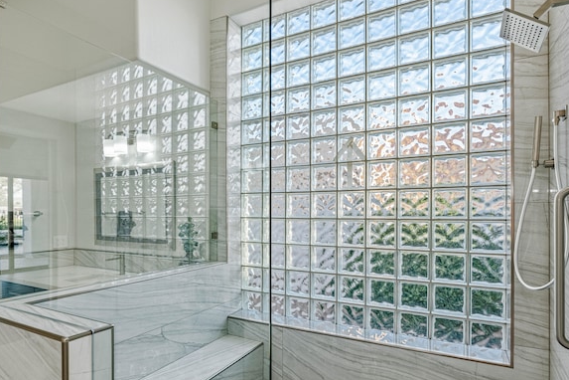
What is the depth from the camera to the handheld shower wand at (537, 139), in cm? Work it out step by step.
Edge pixels: (538, 115), (535, 168)
True span across the line of sight ≈ 22.0 cm
Apparent span = sqrt((538 - 535)^2 + (168 - 115)^2) = 53 px
Focal length ≈ 300 px
Distance from the camera = focal length * true span / apparent span = 300 * 22.0 / 53 = 124.5 cm
